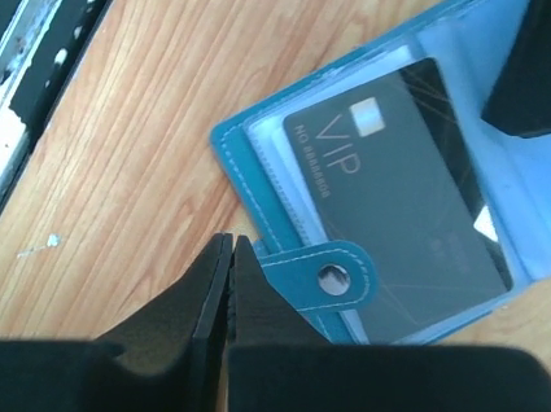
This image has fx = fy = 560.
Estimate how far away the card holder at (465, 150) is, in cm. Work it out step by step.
True size ≈ 9.8 cm
Opposite edges: (399, 26), (534, 280)
Apparent size = √((534 − 399)² + (280 − 26)²) = 288 px
Distance from the camera = focal length × true size ÷ apparent size = 560 × 9.8 ÷ 288 = 19.1 cm
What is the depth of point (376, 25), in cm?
18.7
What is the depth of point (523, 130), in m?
0.172
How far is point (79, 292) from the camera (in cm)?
19.0
